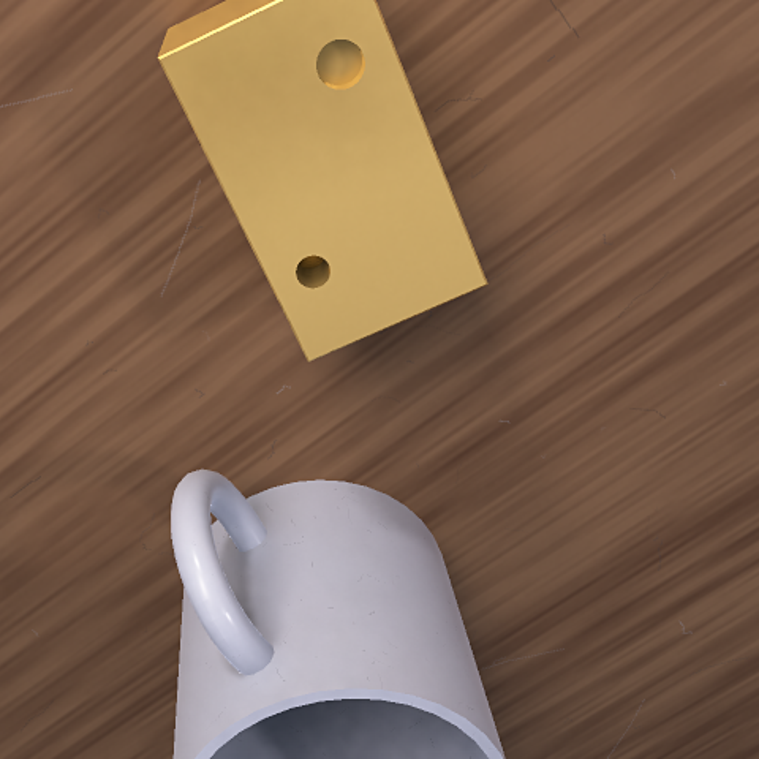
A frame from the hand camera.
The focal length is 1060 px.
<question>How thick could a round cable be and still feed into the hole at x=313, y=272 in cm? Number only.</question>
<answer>0.8</answer>
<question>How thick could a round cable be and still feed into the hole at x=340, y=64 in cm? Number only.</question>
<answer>1.0</answer>
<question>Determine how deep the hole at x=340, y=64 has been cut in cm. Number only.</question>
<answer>0.5</answer>
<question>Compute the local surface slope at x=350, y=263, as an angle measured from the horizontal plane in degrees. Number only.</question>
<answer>0</answer>
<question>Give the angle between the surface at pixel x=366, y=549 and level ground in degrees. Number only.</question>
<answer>90</answer>
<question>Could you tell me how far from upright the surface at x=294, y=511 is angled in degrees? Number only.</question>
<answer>0</answer>
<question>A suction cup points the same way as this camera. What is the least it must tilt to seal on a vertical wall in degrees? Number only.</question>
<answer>63</answer>
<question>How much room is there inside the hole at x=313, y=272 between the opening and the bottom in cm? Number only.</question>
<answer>1.3</answer>
